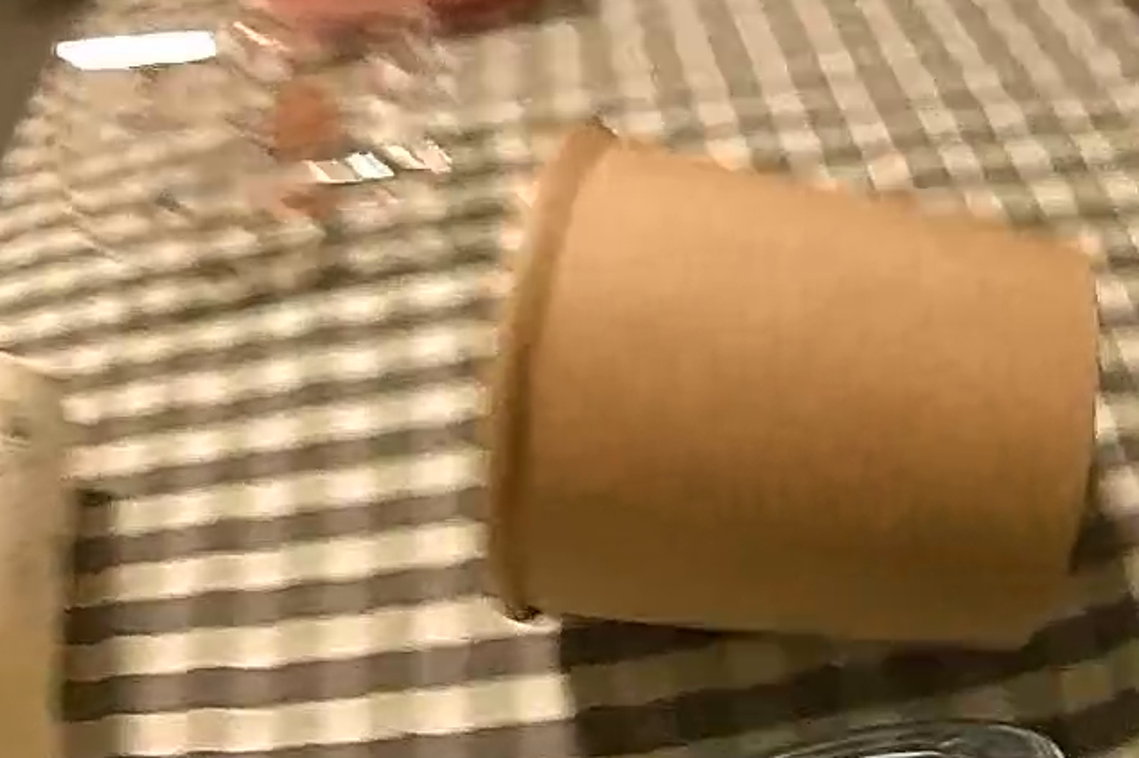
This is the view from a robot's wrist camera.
(1) Is the brown paper cup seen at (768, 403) closer to the left or right edge of the photo?
A: left
B: right
Solution: B
(2) To hold on to the brown paper cup for as long as possible while panning, which way should the camera go, right or left?
A: right
B: left
Solution: A
